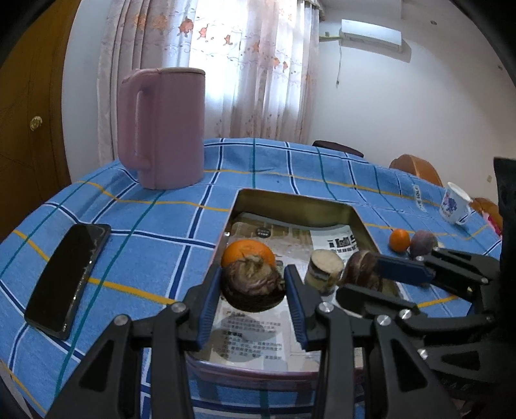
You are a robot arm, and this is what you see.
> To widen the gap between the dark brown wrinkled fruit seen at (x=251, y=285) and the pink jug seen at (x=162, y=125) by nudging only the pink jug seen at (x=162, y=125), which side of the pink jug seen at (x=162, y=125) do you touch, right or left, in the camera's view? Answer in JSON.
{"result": "right"}
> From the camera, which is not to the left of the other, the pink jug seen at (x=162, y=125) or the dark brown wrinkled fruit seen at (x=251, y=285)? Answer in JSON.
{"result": "the dark brown wrinkled fruit"}
